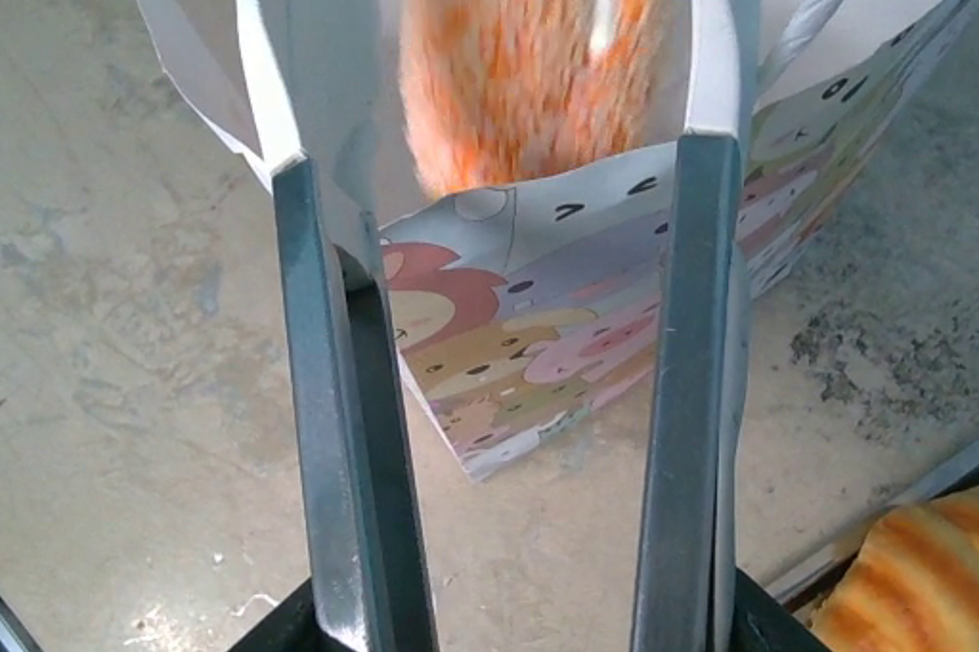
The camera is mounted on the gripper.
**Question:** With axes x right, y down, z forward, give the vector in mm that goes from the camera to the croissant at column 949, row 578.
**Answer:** [186, 98, 317]

